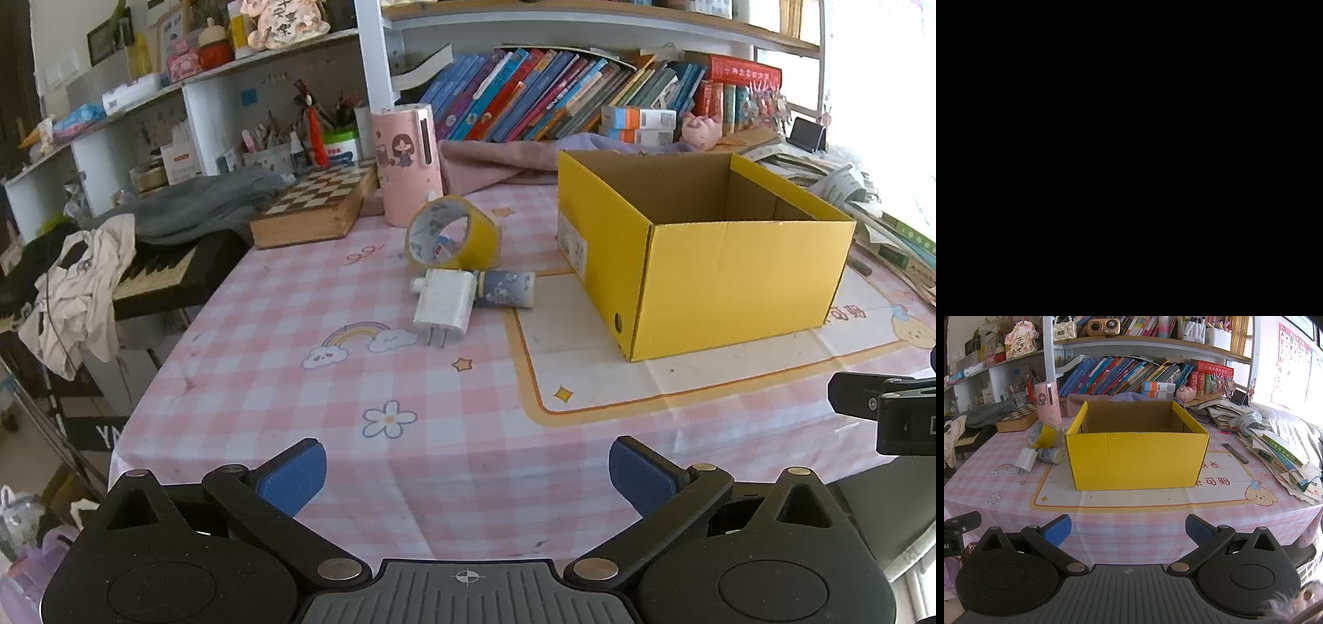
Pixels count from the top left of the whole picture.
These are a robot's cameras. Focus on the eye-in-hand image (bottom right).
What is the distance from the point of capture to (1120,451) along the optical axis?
29.2 centimetres

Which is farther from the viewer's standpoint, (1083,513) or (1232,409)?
(1232,409)

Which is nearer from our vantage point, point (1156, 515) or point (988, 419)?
point (1156, 515)

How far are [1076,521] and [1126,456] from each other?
138 millimetres

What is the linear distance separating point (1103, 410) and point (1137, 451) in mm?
223

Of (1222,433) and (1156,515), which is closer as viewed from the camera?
(1156,515)

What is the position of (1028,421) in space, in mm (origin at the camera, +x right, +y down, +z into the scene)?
(-388, -204, 595)

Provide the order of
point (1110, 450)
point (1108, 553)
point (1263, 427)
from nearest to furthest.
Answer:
point (1110, 450) → point (1108, 553) → point (1263, 427)

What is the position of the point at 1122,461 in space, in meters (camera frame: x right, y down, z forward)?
(-0.008, -0.022, 0.304)

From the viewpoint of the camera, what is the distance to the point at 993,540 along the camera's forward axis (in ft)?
0.213

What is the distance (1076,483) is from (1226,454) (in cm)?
41.7

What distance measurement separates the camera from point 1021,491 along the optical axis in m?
0.327

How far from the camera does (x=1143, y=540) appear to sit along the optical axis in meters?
0.295

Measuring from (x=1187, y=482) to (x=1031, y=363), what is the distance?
113.1 cm

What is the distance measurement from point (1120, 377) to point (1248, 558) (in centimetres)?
85.3

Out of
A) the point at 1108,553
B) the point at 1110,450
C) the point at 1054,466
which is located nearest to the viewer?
the point at 1110,450

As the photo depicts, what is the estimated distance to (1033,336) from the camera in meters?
0.529

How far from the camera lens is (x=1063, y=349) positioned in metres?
0.748

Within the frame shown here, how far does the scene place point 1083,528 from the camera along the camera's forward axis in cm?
28.4

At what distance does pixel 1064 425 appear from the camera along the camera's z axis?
594 millimetres

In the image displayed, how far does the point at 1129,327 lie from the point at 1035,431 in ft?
2.016

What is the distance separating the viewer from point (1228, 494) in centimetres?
33.3

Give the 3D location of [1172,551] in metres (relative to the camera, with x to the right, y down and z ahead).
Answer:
(0.089, 0.154, 0.317)
